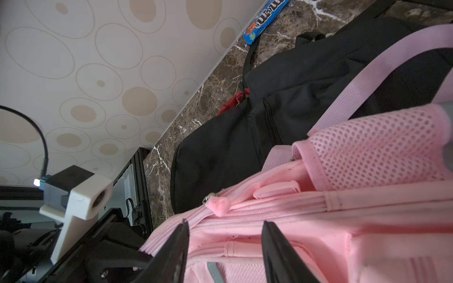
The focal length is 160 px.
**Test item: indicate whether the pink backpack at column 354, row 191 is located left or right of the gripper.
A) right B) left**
A) right

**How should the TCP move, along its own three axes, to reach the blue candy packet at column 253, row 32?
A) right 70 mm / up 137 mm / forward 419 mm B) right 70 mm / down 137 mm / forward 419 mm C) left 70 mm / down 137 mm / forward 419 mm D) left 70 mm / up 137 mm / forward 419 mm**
A) right 70 mm / up 137 mm / forward 419 mm

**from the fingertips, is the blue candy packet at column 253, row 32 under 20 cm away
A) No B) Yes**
A) No

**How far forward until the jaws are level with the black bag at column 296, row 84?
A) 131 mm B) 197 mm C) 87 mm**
B) 197 mm

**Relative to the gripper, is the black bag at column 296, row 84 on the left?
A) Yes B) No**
B) No

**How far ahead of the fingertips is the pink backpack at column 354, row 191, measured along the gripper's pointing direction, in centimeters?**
1.4 cm

